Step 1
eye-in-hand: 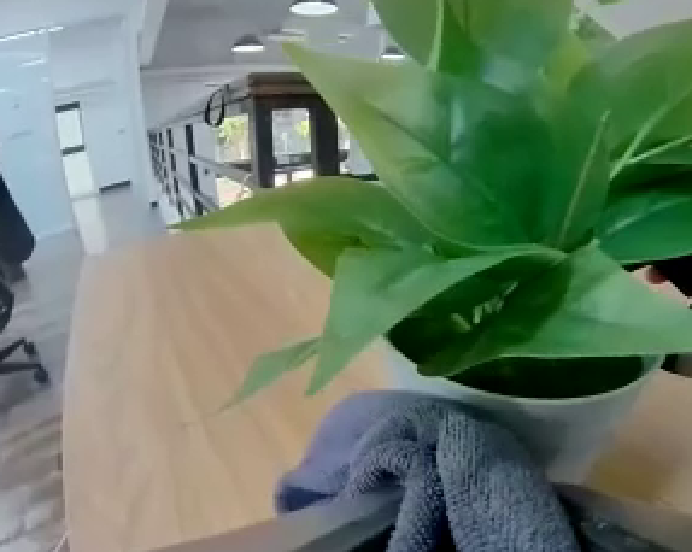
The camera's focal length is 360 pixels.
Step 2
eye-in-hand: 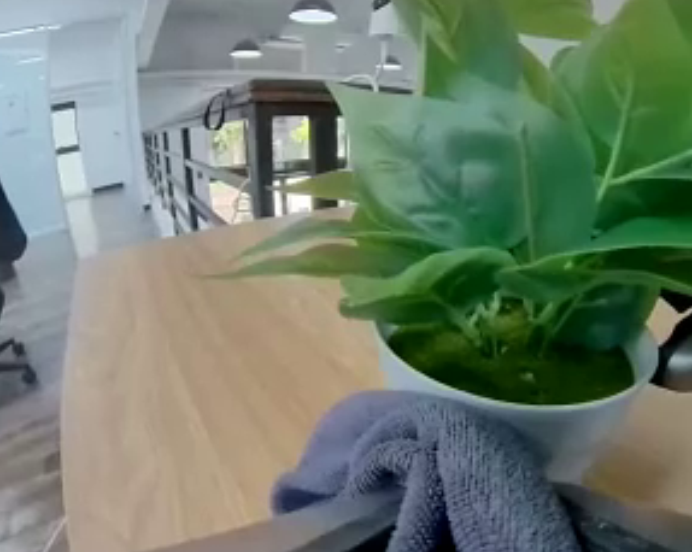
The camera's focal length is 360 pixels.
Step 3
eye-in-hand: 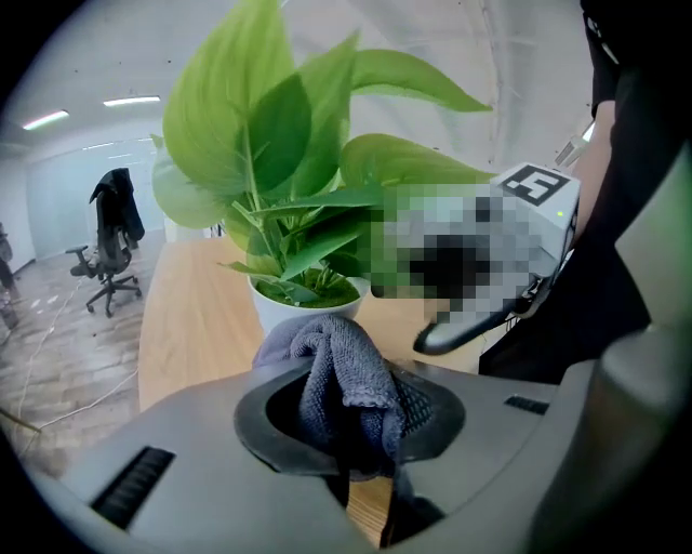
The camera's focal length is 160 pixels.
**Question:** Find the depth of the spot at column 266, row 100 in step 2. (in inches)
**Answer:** 30 in

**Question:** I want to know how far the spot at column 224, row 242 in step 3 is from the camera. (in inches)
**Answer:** 19 in

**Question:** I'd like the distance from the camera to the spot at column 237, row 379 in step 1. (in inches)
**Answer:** 11 in

